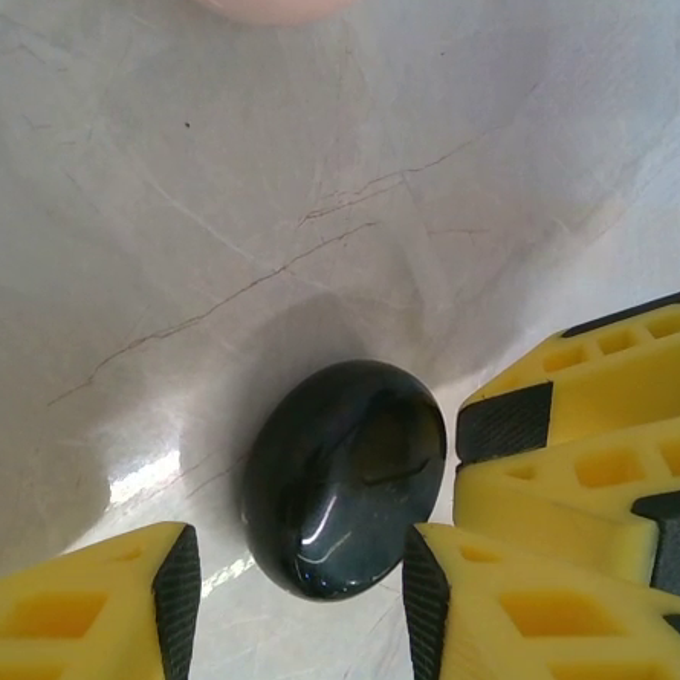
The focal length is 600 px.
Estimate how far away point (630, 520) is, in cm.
8.7
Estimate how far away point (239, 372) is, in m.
0.111
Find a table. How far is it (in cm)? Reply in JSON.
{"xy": [48, 190], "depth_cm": 8.0}
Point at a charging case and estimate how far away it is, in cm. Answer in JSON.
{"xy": [344, 477], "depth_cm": 10.6}
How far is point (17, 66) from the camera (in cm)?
7.4
